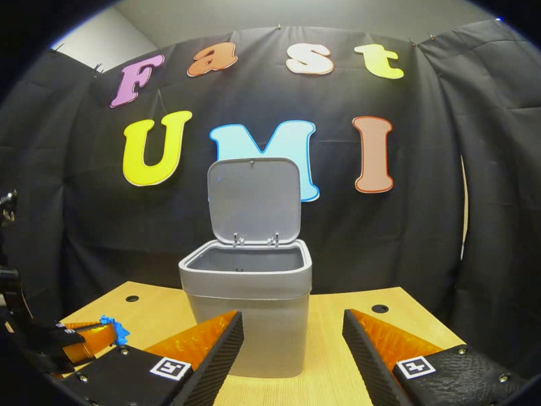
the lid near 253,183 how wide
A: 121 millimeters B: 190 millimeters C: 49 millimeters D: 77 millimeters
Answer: B
